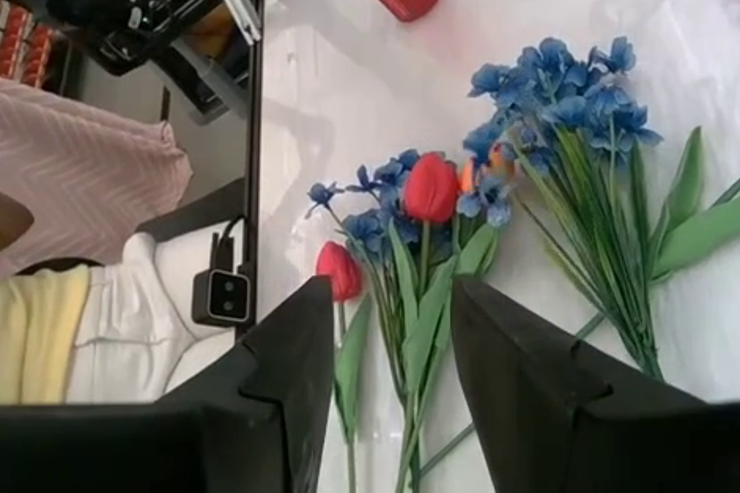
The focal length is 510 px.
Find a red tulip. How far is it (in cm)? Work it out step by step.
Location: (433, 185)
Edge pixels: (425, 219), (438, 154)
Size in pixels = √((438 - 425)² + (219 - 154)²) = 66 px
Physical size ≈ 4.7 cm
Depth = focal length · physical size / size in pixels = 510 · 4.7 / 66 = 36.3 cm
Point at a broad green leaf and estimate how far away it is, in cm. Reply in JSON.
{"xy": [734, 218], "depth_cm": 25.6}
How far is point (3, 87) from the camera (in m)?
1.813
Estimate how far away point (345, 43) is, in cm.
50.7
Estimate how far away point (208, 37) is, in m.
1.114
